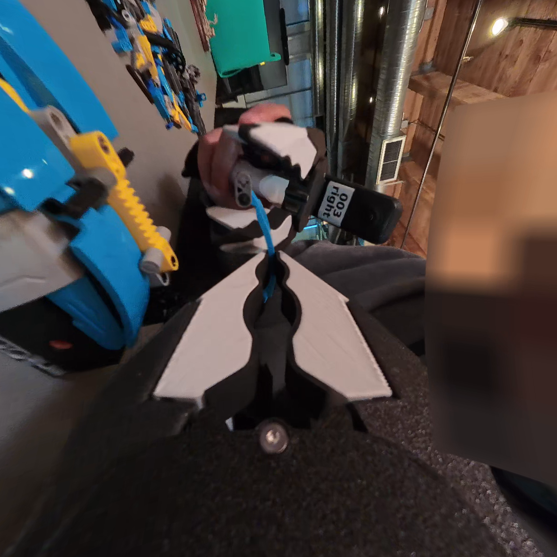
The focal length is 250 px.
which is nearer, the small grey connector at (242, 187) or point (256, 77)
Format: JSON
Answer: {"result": "small grey connector at (242, 187)"}
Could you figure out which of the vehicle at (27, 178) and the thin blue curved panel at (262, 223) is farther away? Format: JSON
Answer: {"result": "thin blue curved panel"}
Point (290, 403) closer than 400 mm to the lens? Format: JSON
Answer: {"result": true}
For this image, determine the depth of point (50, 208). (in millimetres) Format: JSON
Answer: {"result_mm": 69}
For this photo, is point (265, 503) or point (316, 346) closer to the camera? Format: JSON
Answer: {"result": "point (265, 503)"}
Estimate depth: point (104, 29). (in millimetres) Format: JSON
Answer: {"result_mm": 214}
